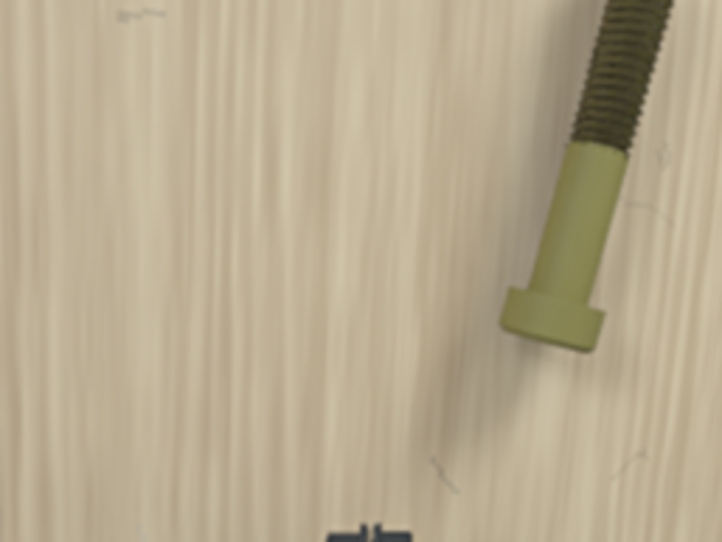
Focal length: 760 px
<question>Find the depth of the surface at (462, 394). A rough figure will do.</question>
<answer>12 cm</answer>
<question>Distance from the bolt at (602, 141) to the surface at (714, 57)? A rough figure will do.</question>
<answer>3 cm</answer>
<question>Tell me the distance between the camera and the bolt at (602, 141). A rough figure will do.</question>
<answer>11 cm</answer>
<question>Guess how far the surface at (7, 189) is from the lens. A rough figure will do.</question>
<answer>11 cm</answer>
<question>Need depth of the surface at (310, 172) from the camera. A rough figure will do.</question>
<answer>11 cm</answer>
